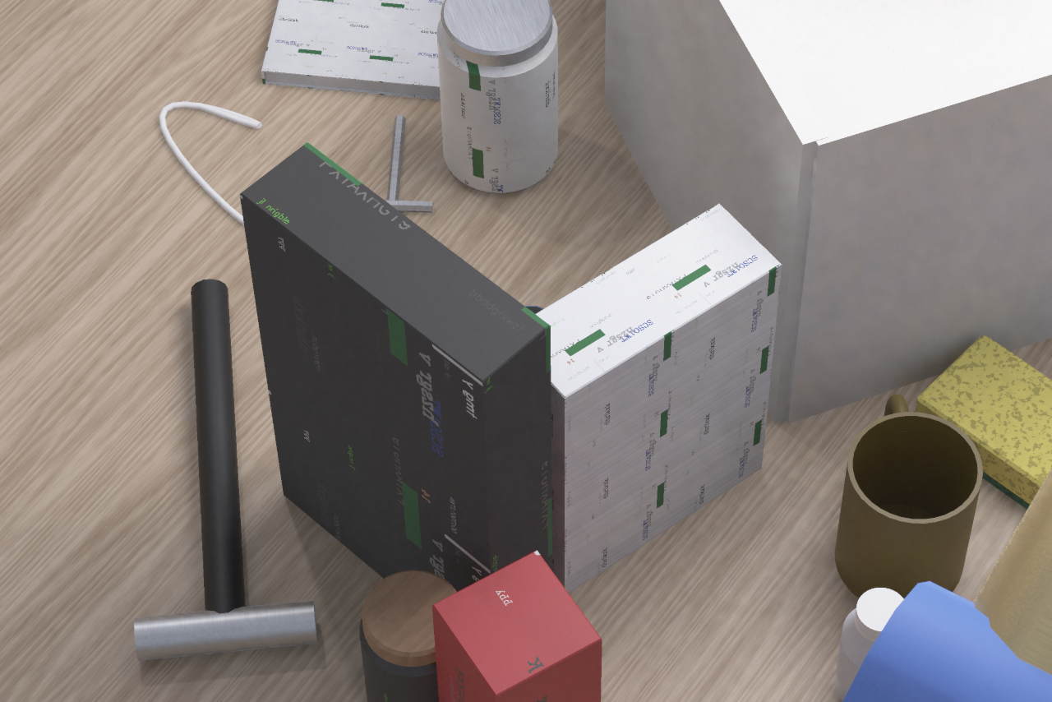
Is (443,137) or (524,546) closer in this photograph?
(524,546)

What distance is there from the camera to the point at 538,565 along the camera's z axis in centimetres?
156.1

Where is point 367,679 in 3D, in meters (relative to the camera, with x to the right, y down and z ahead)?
(-0.093, 0.192, 1.655)

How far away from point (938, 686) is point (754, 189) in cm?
66.7

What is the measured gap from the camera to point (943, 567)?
5.662 ft

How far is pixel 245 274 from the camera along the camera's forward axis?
192.2 centimetres

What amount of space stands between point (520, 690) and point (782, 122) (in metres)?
0.370

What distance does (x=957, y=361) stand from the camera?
183.0 centimetres

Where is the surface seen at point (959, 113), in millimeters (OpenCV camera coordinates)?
(252, -138, 1646)

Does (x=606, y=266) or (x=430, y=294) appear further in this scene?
(x=606, y=266)

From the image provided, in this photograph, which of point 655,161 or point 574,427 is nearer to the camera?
point 574,427

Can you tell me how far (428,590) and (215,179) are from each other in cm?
45.8

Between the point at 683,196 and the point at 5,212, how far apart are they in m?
0.470

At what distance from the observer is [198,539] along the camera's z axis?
5.892 feet

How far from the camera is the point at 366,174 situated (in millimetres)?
1973

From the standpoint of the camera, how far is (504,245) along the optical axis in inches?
76.16

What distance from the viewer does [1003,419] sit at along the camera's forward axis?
1802mm

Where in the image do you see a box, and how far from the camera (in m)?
(397, 381), 1.571 m
